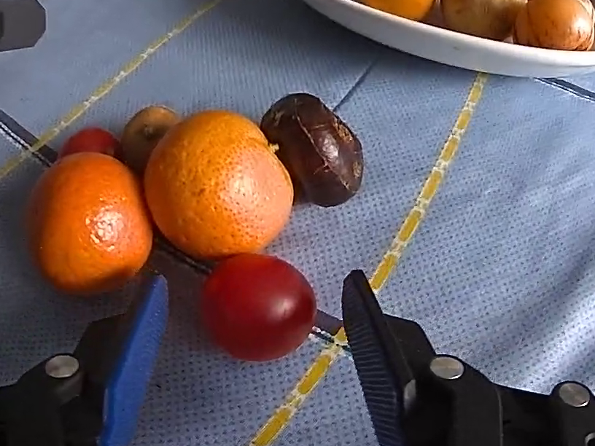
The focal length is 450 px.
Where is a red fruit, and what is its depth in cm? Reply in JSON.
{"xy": [258, 306], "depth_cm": 11.2}
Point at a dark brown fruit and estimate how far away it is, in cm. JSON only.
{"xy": [316, 149], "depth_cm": 13.7}
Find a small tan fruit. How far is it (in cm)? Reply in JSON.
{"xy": [149, 127], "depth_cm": 15.8}
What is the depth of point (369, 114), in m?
0.18
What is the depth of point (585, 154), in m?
0.16
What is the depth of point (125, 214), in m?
0.12
